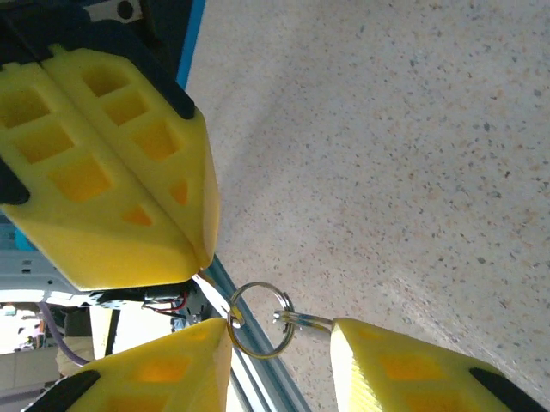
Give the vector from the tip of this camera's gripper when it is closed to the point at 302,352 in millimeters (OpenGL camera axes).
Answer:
(22, -94, -208)

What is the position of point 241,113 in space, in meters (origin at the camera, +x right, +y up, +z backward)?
(-0.044, 0.121, -0.425)

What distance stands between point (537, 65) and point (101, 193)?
20.7 centimetres

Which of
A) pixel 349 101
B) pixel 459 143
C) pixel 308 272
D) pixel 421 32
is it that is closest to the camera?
pixel 459 143

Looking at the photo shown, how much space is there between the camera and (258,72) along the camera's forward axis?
397 mm

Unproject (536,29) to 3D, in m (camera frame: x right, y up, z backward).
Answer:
(0.133, 0.092, -0.170)

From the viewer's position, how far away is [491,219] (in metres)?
0.181

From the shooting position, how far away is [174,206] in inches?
3.05

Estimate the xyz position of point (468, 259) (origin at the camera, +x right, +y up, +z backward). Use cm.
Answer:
(10.9, -2.9, -19.0)

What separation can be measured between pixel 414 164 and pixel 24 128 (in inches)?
8.21

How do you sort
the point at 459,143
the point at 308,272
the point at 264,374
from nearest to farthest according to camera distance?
the point at 459,143, the point at 308,272, the point at 264,374

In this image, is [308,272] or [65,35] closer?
[65,35]

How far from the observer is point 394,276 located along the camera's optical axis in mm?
228

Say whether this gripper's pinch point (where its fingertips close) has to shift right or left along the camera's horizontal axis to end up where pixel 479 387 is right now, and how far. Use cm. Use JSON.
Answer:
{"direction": "right", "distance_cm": 3.4}

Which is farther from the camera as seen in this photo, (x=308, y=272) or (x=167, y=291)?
(x=167, y=291)

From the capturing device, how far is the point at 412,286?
21.7 cm

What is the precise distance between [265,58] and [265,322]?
0.293 m

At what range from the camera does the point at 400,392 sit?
57 mm

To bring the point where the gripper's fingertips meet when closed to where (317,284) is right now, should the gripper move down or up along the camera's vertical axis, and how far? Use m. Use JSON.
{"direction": "down", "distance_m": 0.030}

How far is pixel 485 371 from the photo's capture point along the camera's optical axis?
6.2 cm

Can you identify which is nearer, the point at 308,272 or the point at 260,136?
the point at 308,272

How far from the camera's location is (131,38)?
94 mm

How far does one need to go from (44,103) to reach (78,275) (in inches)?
1.67

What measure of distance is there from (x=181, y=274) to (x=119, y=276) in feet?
0.051

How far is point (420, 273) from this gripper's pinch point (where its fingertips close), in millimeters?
150

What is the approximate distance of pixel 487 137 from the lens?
18.5 cm

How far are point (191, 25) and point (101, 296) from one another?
1.668 ft
